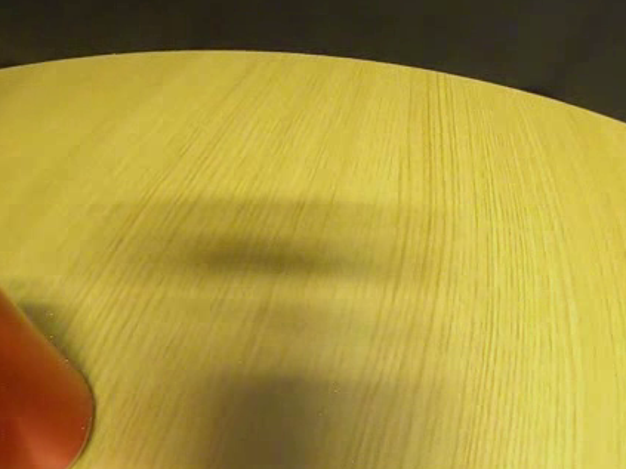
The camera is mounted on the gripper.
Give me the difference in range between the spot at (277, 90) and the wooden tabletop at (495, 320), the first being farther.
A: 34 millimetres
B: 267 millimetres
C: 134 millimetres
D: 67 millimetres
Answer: C
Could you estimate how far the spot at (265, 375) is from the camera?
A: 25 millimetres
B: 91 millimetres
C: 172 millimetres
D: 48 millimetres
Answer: C
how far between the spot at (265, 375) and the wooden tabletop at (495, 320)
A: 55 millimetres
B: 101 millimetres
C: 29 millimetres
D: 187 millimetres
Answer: B
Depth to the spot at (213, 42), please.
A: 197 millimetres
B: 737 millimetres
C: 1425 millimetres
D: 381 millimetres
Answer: D
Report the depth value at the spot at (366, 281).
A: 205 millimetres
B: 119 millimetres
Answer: A
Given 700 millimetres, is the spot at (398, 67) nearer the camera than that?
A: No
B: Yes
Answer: B
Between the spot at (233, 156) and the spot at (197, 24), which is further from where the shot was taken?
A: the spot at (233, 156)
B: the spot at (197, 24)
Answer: B
